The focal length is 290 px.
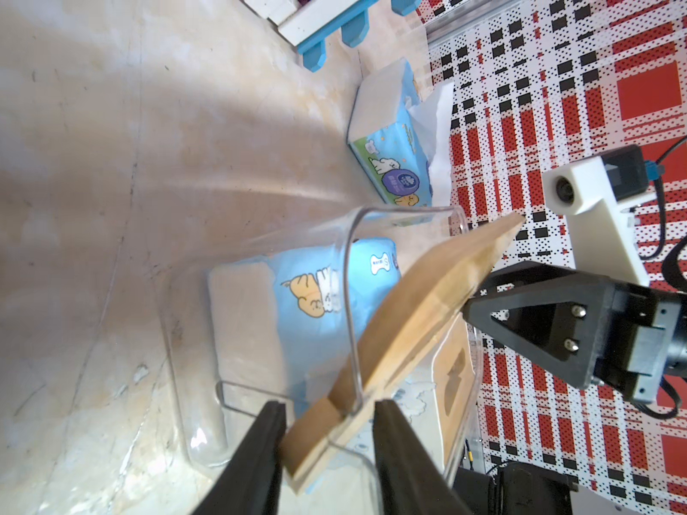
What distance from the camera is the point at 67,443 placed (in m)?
0.10

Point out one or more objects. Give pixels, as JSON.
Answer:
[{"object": "clear tissue box", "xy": [349, 250]}]

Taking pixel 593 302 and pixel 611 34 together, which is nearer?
pixel 593 302

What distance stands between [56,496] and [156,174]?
12.5 centimetres

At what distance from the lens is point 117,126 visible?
12.3 cm

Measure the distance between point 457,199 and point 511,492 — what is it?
0.52 m

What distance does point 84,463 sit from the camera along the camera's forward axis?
105mm

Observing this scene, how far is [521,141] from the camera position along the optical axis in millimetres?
622

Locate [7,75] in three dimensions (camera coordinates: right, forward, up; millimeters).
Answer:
(-120, 96, 61)

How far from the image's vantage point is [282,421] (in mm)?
87

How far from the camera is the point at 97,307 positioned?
0.11 meters

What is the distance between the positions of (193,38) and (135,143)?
75mm

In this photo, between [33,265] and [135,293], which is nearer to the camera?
[33,265]

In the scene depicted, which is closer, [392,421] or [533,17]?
[392,421]

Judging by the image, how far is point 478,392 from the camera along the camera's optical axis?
0.70m

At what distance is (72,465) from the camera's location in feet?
0.34

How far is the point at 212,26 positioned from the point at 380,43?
305 millimetres

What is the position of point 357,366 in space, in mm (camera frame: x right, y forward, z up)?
(4, 91, -32)
